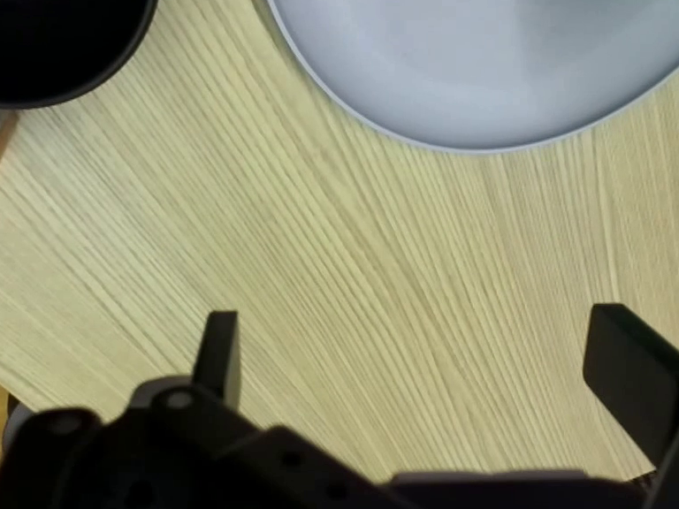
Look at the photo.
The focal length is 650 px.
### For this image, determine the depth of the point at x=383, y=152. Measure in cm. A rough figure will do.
Somewhere near 37cm.

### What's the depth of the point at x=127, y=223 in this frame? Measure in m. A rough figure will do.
Depth: 0.36m.

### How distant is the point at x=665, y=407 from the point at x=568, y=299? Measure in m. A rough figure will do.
Best guess: 0.36m.

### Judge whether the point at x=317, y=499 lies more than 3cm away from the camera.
Yes.

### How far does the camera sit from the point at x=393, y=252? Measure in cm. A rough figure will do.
Close to 42cm.

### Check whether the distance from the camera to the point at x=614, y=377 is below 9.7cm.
No.

